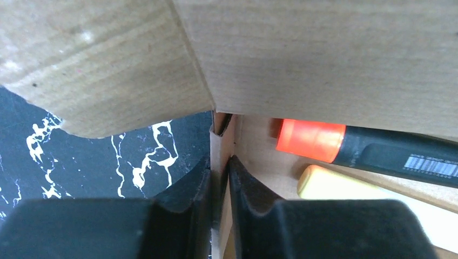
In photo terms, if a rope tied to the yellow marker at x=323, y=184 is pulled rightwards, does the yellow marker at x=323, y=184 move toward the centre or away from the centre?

away from the centre

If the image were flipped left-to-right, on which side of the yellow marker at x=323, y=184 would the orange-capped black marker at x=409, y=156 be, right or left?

left

